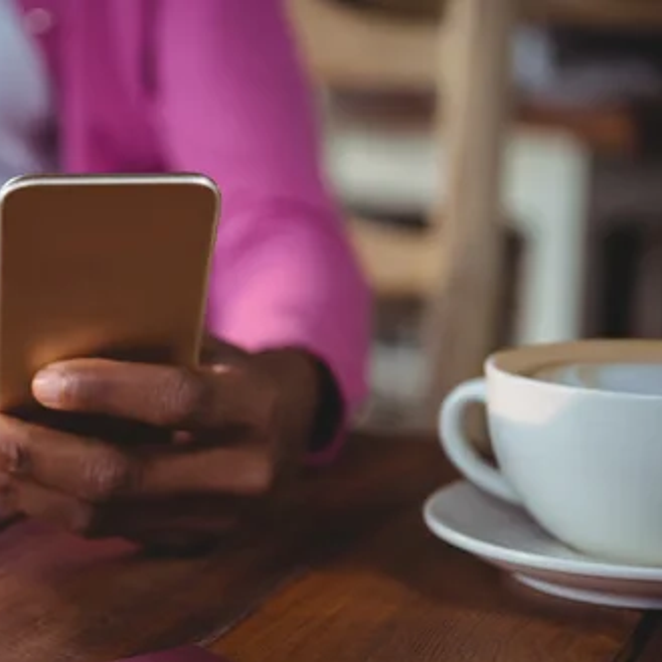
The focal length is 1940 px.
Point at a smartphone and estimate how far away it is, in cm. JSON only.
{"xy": [97, 276], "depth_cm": 58.0}
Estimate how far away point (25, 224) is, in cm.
56.1
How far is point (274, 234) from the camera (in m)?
0.90
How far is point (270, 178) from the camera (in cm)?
94.5
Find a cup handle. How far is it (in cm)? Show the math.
Position in the image: (463, 443)
Endpoints: (451, 391), (502, 500)
Span in the image = sqrt((502 - 451)^2 + (500 - 391)^2) = 120 px
Actual span ≈ 3.9 cm
Depth = focal length * actual span / span in the image = 1940 * 3.9 / 120 = 63.0 cm
